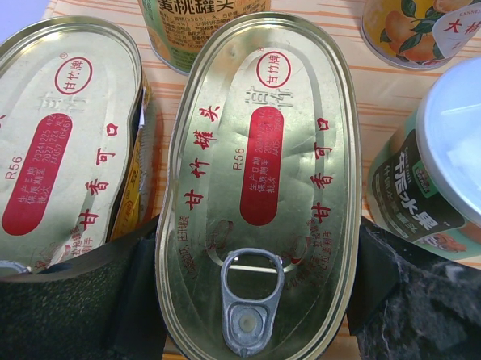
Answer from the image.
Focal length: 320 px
Hey, is the small can at <421, 16> within 5cm of your fingertips right now?
No.
In 3D, how far are the fingertips from the oval tin at <264, 158>? Measure in cm. Round it. Answer in a sentence.
It measures 5cm.
